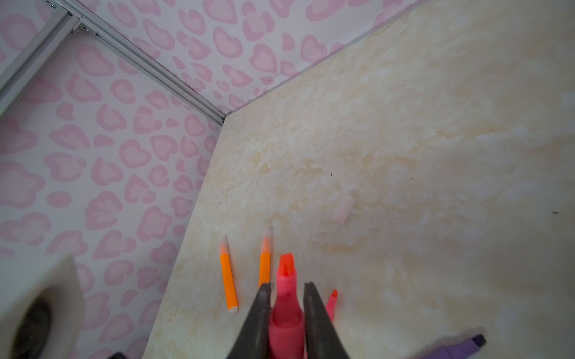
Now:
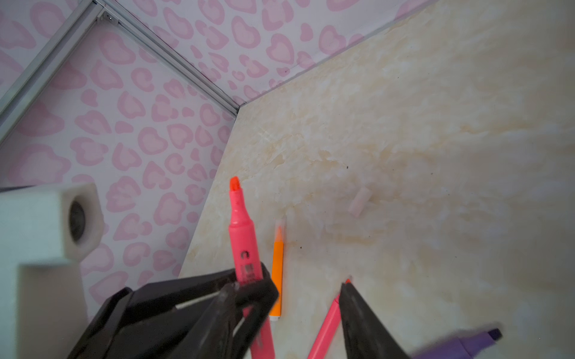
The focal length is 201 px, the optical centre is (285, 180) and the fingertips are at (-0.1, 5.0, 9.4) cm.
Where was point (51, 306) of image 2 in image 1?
out of view
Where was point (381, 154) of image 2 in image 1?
[363, 160]
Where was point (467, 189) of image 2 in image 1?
[447, 193]
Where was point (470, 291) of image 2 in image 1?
[453, 296]
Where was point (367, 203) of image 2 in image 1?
[351, 210]
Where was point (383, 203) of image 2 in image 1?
[367, 209]
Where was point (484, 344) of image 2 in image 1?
[469, 351]
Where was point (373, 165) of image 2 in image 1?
[356, 171]
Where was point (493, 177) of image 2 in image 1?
[470, 181]
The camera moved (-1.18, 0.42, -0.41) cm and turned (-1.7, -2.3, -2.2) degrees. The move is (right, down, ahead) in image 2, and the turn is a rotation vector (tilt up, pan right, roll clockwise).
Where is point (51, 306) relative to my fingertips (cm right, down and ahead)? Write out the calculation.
Match in image 1: out of view, so can't triangulate
Estimated depth ≈ 8.8 cm
Right of the camera ≈ -10.3 cm
Down from the camera ≈ 5.2 cm
Offset = (right, down, depth) - fingertips = (-10.3, 5.2, 8.8) - (-0.1, 5.0, 9.4) = (-10.2, 0.2, -0.6) cm
Between the fingers? no
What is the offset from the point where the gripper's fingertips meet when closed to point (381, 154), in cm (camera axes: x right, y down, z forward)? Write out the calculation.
Match in image 1: (363, 160)
Lens distortion: small
With the camera's turn undone = (363, 160) rotated by (1.7, 2.3, 2.2) degrees = (374, 157)
Parallax in x = 374 - 381 = -7 px, too small to triangulate
Estimated depth ≈ 27.0 cm
Right of the camera ≈ 12.9 cm
Down from the camera ≈ -3.3 cm
Offset = (right, down, depth) - fingertips = (12.9, -3.3, 27.0) - (-0.1, 5.0, 9.4) = (13.0, -8.3, 17.6) cm
Between the fingers? no
